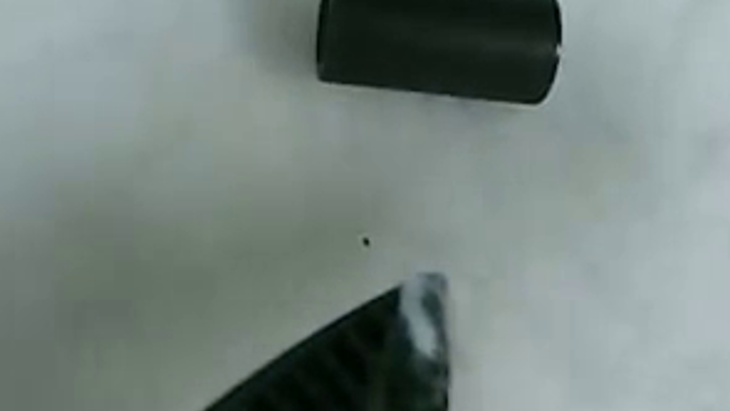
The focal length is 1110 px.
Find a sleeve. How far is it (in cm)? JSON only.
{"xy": [436, 33], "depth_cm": 16.3}
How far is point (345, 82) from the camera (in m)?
0.166
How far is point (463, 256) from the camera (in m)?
0.171
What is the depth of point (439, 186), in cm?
17.3
